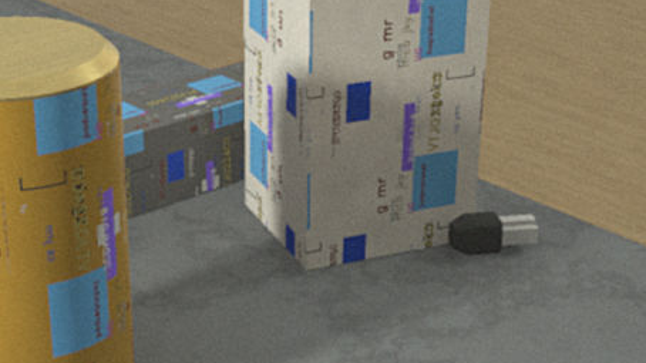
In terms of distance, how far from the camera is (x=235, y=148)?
0.615m

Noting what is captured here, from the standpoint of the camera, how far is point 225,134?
0.608 m

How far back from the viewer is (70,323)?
416 mm

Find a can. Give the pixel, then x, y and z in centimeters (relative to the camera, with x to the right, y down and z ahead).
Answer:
[17,228], at (-8.7, 1.3, 39.8)

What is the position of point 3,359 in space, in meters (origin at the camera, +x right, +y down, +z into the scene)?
(-0.095, 0.053, 0.414)

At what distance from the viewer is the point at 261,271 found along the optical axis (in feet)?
1.791

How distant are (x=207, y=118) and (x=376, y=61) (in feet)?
0.342

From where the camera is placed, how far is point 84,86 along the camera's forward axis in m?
0.393

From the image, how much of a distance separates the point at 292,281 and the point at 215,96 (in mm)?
112

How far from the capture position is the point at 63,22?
43.2cm

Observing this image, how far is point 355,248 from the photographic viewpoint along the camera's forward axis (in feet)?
1.808

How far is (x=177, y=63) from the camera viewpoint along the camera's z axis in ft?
2.519

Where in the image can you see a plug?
[490,232]

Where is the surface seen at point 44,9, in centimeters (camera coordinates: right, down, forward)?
(-16.9, -10.5, 85.5)

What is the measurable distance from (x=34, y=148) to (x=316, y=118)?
0.503 feet
